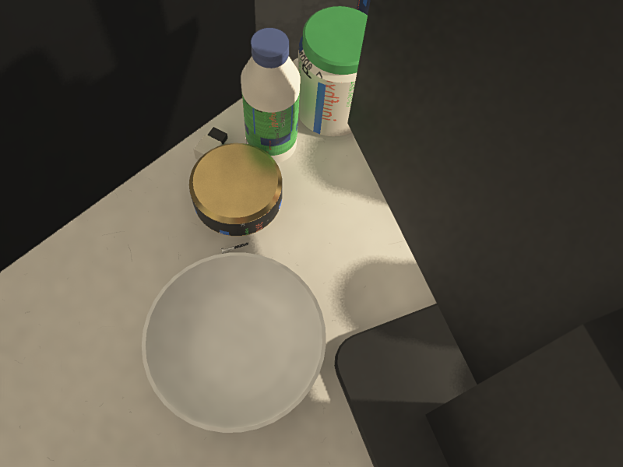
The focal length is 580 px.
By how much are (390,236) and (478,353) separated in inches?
6.91

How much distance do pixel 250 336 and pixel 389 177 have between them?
0.594 feet

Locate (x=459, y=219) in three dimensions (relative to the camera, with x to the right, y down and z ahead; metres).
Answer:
(0.093, -0.009, 0.364)

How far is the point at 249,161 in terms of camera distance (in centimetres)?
53.8

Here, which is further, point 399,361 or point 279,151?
point 279,151

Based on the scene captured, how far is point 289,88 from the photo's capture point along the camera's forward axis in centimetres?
48.8

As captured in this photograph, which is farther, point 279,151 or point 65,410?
point 279,151

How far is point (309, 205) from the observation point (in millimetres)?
562

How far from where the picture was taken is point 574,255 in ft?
0.872

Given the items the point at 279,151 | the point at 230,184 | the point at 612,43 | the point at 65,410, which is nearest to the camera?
the point at 612,43

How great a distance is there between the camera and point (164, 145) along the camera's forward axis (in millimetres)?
1074

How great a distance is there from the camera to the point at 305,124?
59.0 cm

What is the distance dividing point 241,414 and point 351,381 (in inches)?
3.71

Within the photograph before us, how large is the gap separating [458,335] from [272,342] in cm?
16.0

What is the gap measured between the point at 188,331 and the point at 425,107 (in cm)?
27.5

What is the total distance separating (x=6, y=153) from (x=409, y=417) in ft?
2.147

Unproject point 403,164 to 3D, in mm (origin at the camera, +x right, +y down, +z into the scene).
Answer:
(66, -50, 422)

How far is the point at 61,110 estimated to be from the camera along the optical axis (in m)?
0.823

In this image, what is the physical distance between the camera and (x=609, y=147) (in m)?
0.224

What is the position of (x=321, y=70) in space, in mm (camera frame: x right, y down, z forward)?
(9, -144, 512)

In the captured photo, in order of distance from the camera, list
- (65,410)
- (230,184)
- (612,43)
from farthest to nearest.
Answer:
(230,184), (65,410), (612,43)

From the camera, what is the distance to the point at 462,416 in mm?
393

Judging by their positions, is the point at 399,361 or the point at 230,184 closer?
the point at 399,361
